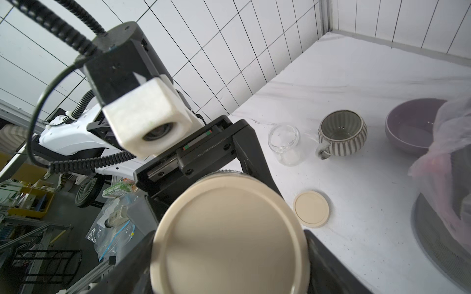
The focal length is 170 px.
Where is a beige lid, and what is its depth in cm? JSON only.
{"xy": [229, 245], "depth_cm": 8.5}
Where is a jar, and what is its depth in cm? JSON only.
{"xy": [283, 135], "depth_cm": 45.0}
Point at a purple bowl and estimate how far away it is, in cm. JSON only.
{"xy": [411, 118], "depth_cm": 37.2}
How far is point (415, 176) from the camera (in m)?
0.186
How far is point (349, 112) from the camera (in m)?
0.402
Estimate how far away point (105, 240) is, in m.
0.722
